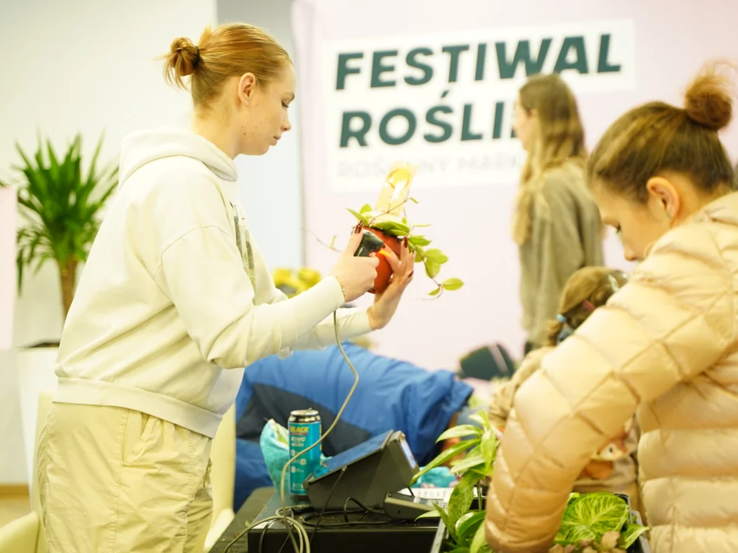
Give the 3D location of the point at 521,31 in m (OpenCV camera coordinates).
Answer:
(0.77, -1.24, 4.20)

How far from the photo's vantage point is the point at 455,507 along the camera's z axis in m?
1.40

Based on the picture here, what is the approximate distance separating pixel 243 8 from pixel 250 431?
2351mm

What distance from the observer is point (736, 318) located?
1.05 m

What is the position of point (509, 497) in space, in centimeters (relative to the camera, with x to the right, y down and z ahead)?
(18, 29, 109)

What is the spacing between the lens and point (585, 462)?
1.07m

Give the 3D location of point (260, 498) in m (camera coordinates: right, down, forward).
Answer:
(-0.32, 0.66, 2.47)

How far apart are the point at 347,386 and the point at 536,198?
4.08ft

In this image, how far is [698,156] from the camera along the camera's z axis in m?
1.22

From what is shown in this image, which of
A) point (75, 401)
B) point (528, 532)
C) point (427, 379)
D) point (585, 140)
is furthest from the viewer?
point (585, 140)

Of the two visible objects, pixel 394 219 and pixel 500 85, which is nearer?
pixel 394 219

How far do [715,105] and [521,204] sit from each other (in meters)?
2.61

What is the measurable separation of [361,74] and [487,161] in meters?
0.79

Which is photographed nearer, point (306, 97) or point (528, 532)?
point (528, 532)

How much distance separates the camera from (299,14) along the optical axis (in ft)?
14.3

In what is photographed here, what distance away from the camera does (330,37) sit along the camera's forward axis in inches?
171

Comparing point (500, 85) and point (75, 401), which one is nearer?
point (75, 401)

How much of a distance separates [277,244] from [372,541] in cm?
283

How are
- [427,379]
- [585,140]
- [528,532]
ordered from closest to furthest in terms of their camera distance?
[528,532] → [427,379] → [585,140]

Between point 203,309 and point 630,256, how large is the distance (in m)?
0.72

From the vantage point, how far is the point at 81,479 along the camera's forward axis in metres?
1.53

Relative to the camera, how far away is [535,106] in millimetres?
3932

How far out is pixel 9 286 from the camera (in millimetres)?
3533
